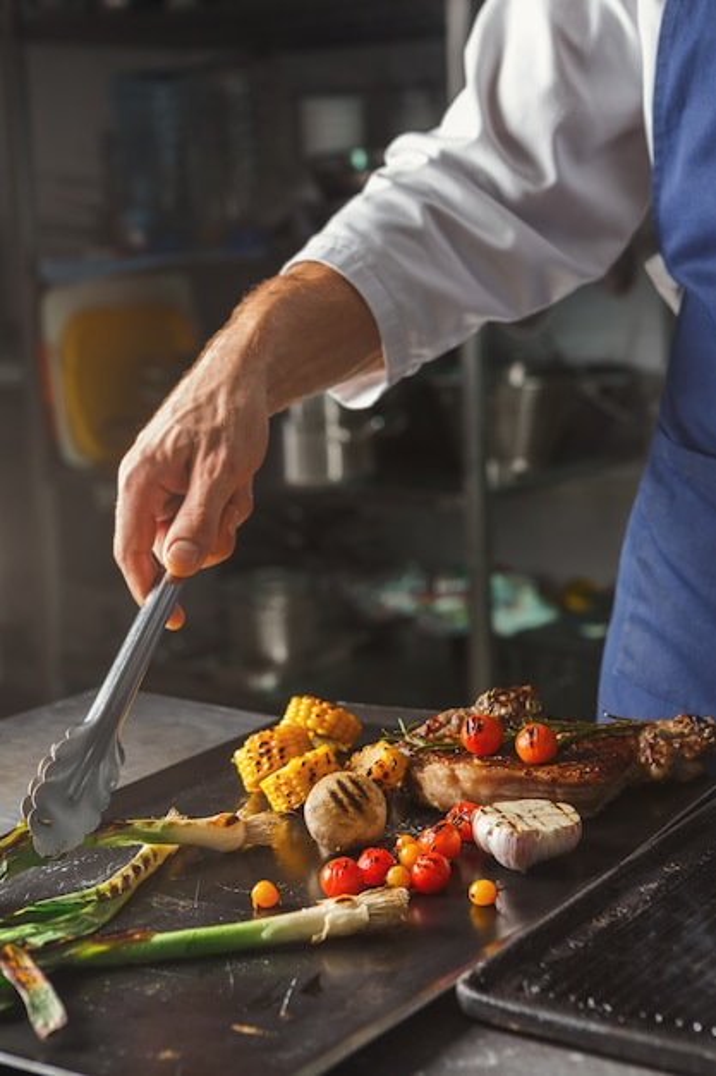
How far does the yellow object on shelf lie from the point of view of this shot? I need it in m. -> 3.18 m.
How far is the yellow object on shelf near x=114, y=360 located from the metal tongs near x=95, y=738? I need it in m. -> Close to 1.73 m.
camera to the metal tongs distance pls
I need it in m. -> The metal tongs sits about 1.50 m away.
Looking at this photo, what's the depth of the grilled corn cob near x=323, y=721? I need it in m. -> Depth: 1.67 m.
If I drew a straight line from the grilled vegetable near x=237, y=934 to the grilled corn cob near x=323, y=721, how long would it be? I need it in m. -> Around 0.34 m, point to point.
